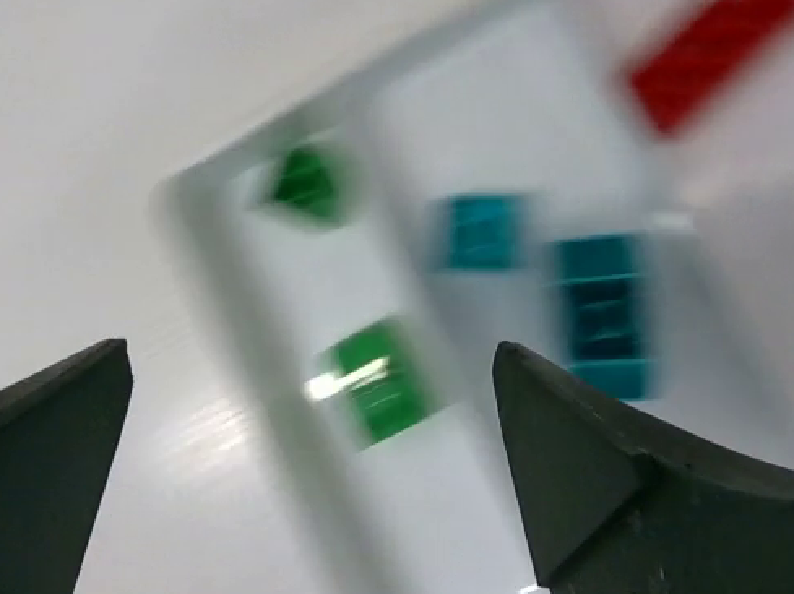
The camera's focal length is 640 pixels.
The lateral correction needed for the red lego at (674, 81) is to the right.
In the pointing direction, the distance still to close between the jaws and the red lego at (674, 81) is 130mm.
